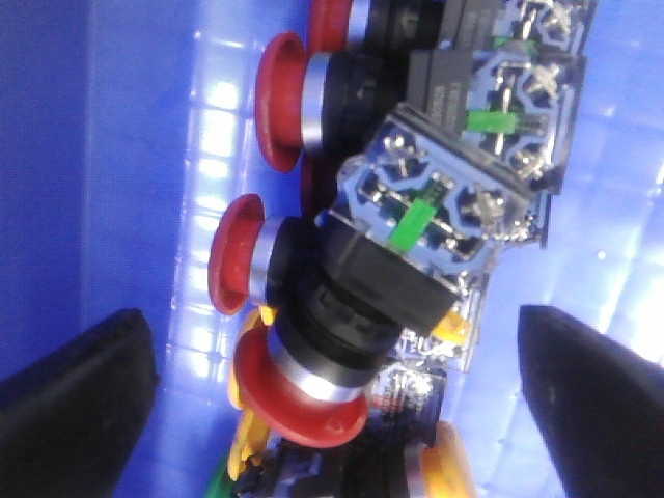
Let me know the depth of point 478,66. ~120 millimetres
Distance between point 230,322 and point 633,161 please ~163 millimetres
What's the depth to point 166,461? ~246 millimetres
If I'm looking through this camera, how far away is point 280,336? ~122 millimetres
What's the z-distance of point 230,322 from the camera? ~219 millimetres
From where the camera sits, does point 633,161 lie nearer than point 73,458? nope
